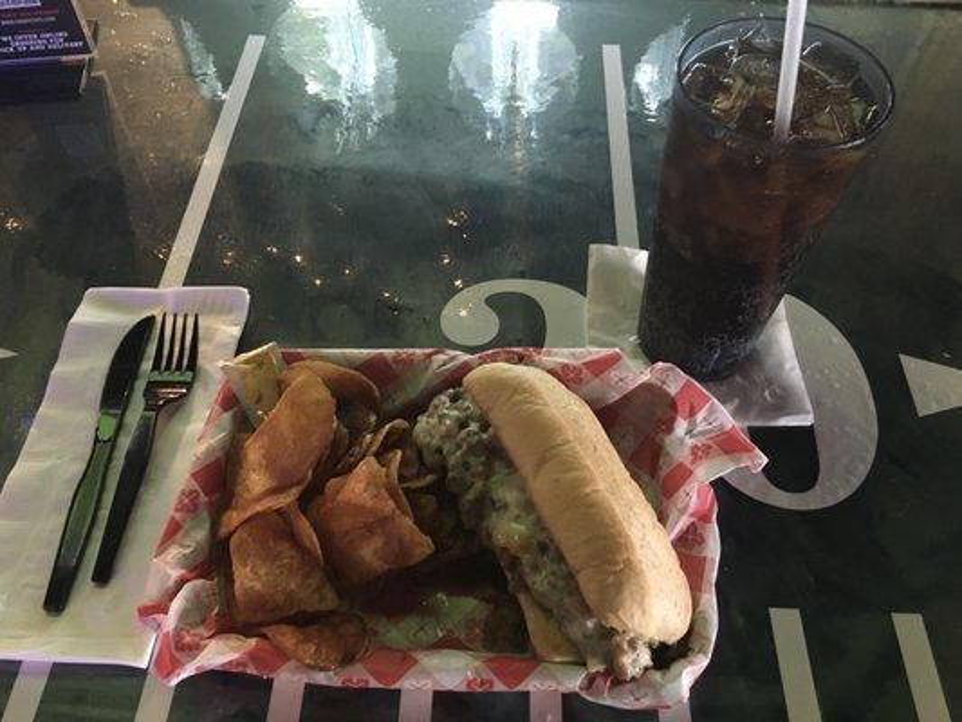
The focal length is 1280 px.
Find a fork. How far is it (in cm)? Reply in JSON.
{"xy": [141, 444], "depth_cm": 69.5}
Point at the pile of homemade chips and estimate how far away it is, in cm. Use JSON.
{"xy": [313, 504], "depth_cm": 63.8}
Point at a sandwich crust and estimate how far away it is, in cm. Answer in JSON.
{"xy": [587, 500], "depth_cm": 59.0}
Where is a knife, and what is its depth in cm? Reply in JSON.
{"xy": [98, 464], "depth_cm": 68.8}
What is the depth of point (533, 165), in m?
0.903
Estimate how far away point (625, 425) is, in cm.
68.9
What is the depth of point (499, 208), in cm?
86.9
